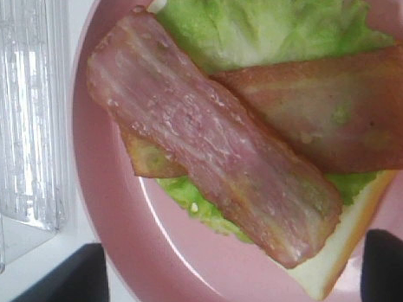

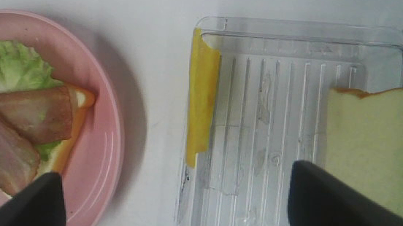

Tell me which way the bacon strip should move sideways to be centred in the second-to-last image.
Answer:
left
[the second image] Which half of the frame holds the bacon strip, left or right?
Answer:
left
